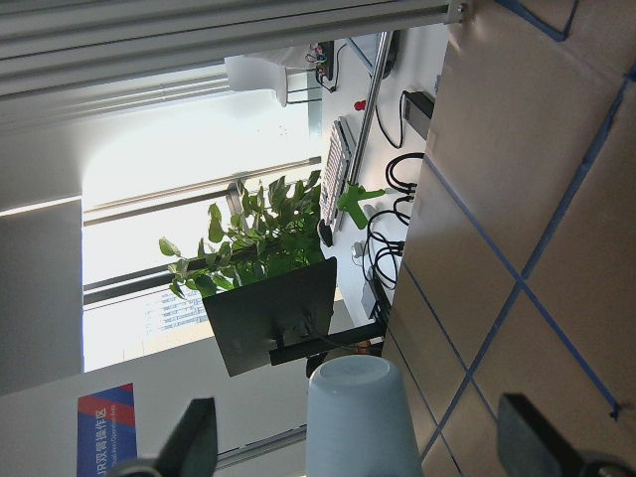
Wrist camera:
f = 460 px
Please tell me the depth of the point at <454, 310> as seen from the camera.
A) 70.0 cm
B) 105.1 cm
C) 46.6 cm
A) 70.0 cm
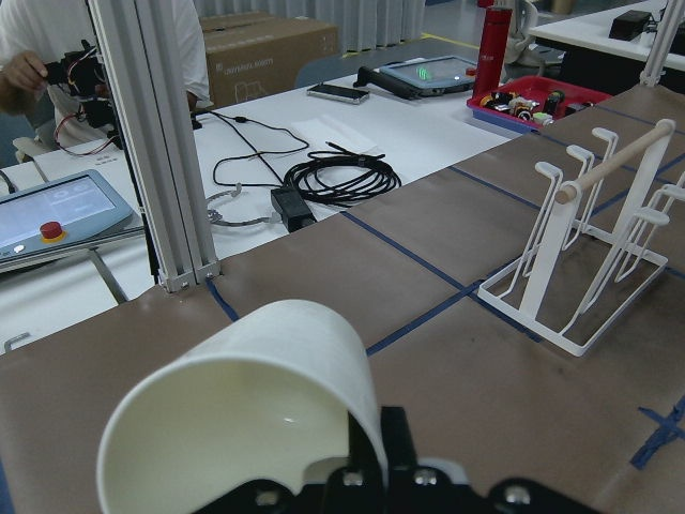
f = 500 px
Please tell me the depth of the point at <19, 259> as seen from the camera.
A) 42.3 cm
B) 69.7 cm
B) 69.7 cm
